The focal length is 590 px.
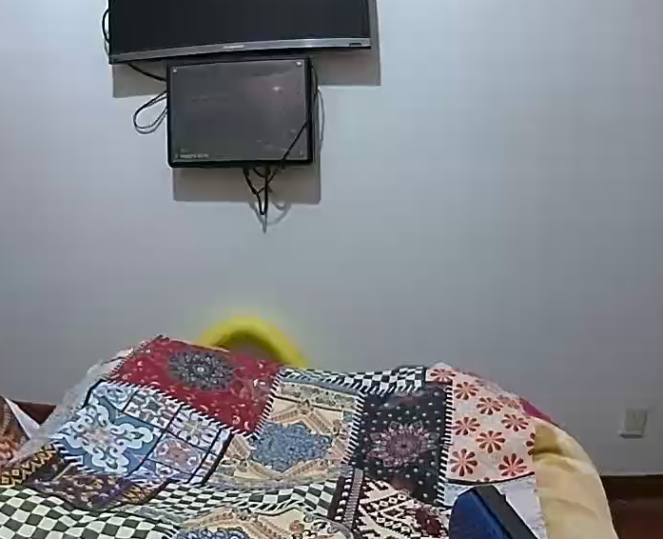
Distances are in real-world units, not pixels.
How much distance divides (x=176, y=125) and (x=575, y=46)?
3.780ft

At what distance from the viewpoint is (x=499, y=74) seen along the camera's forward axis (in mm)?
1522

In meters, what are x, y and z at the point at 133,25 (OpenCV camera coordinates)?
(-0.518, -0.698, 1.484)

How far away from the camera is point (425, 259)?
1.61 meters

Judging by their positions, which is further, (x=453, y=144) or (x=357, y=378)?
(x=453, y=144)

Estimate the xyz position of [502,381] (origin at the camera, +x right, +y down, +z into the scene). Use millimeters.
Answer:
(509, 310, 1650)

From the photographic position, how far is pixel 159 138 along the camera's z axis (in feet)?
5.25

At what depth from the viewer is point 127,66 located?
1571 mm

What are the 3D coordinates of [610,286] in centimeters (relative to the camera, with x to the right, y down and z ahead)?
(82.4, 2.9, 158.6)

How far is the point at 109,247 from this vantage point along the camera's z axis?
165.4 centimetres

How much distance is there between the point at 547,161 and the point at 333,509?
4.153 ft

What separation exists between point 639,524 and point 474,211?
43.11 inches

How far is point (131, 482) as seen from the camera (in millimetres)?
622

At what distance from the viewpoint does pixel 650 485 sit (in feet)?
5.43

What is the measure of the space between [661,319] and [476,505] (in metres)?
1.78

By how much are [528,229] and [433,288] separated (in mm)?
320

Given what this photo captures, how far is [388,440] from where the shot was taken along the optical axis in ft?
2.79

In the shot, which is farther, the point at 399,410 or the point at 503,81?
the point at 503,81

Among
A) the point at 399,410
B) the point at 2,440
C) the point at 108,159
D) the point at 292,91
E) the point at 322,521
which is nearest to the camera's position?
the point at 322,521

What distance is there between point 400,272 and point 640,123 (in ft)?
2.81

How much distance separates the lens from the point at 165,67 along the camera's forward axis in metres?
1.56

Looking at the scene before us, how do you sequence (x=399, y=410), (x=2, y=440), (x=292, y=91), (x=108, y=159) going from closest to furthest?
(x=399, y=410), (x=2, y=440), (x=292, y=91), (x=108, y=159)

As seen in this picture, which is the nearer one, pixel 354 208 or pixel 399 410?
pixel 399 410
